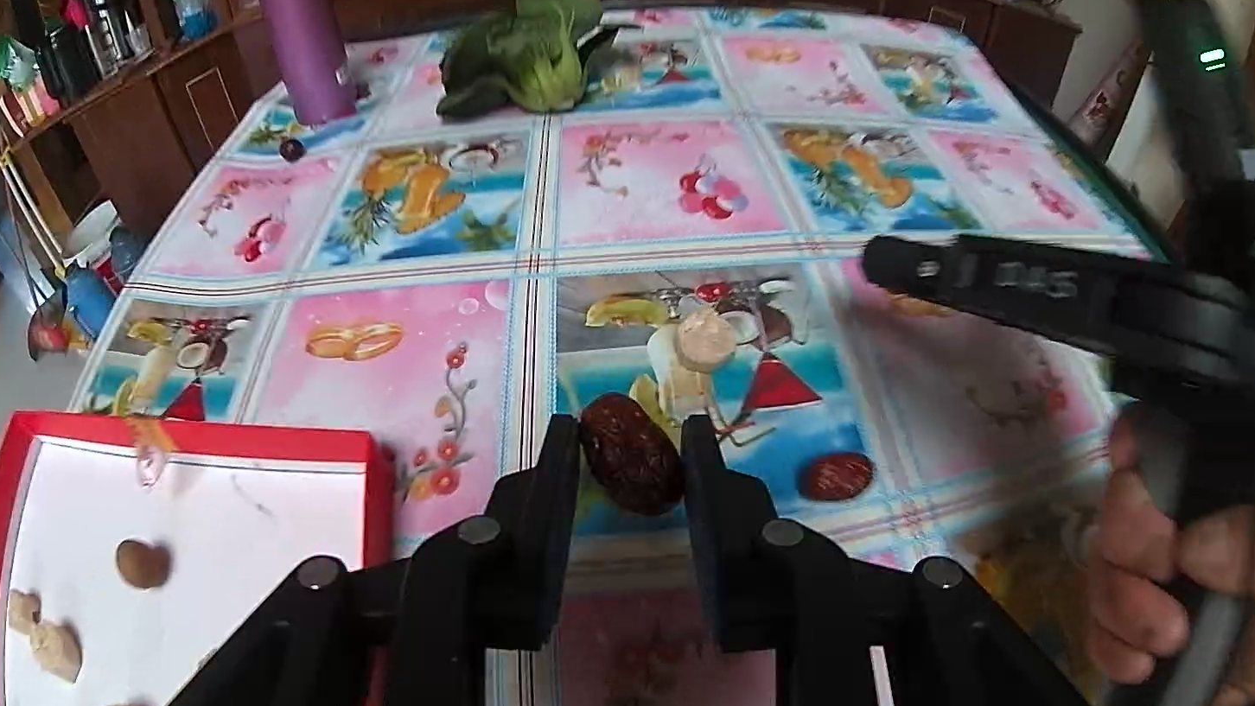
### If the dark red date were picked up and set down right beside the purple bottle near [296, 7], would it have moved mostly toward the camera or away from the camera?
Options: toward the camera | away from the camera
away from the camera

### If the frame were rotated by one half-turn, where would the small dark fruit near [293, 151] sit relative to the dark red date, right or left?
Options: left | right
right

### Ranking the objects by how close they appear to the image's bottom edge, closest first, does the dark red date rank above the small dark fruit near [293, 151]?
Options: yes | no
yes

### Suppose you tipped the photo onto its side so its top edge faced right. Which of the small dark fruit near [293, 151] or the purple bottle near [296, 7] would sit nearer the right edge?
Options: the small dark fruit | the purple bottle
the purple bottle

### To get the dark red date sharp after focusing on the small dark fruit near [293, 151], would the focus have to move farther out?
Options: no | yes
no

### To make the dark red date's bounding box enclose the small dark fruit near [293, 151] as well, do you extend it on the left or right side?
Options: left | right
left

